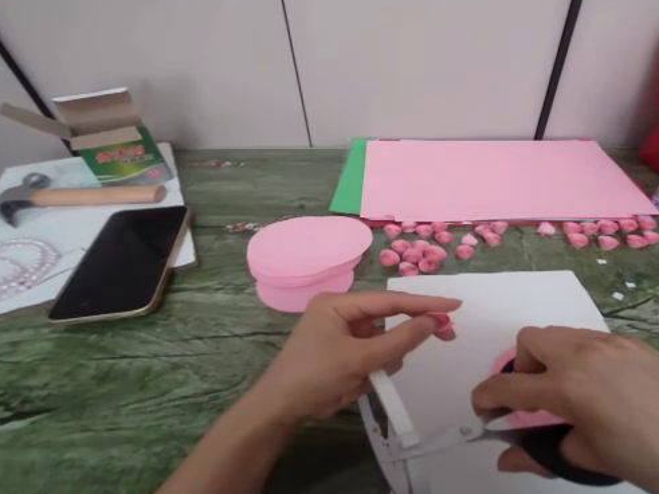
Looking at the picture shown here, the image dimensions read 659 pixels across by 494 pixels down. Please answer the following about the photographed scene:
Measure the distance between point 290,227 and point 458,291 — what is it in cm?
18.3

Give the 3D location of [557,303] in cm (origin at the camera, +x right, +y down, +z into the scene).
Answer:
(20.0, 6.8, 37.0)

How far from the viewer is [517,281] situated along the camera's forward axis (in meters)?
0.39

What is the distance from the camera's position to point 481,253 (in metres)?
0.43

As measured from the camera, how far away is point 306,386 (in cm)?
24.7

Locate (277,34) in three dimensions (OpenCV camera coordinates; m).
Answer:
(-0.067, -0.337, 0.473)

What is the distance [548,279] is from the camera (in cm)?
39.0

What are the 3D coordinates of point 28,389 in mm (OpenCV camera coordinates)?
(-207, 127, 391)

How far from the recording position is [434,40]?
457 mm

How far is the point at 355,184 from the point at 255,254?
0.17m

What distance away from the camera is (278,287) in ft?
1.37

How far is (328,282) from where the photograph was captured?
1.385ft

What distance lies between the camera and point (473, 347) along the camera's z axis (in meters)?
0.35

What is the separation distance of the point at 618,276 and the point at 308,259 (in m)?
0.30

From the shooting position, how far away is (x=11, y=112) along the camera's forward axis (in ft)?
1.51

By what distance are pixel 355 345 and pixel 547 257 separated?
26.8 centimetres
